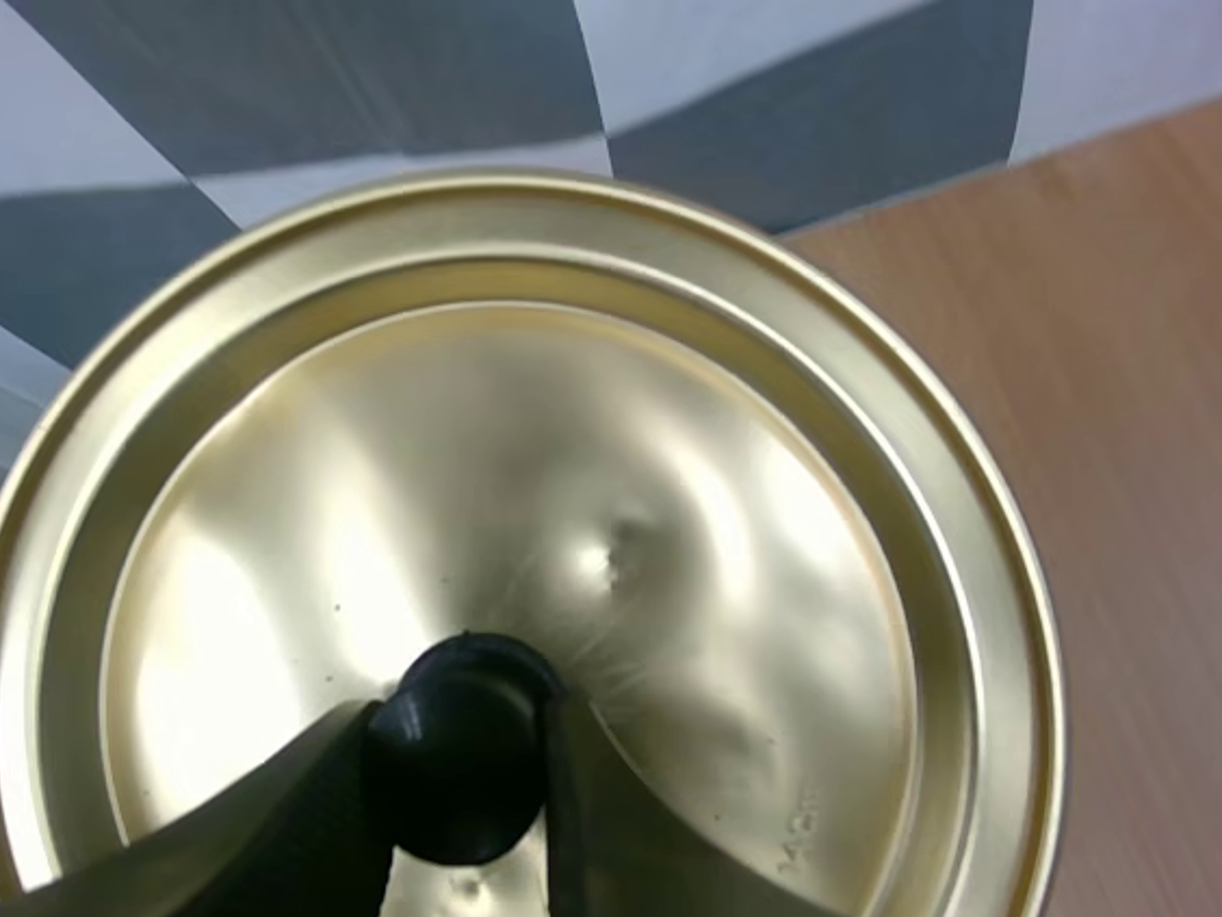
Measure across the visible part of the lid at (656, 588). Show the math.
Physical span ≈ 18.2 cm
Edge pixels: (2, 497), (1054, 644)
Span in the image = √((1054 - 2)² + (644 - 497)²) = 1062 px
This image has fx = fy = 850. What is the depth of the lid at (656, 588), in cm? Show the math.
Distance = focal length · physical span / span in the image = 850 · 18.2 / 1062 = 14.6 cm
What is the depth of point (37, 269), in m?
0.390
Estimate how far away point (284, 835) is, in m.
0.084
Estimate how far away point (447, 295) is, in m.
0.155
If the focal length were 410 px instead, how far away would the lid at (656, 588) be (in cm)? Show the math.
Distance = focal length · physical span / span in the image = 410 · 18.2 / 1062 = 7.0 cm
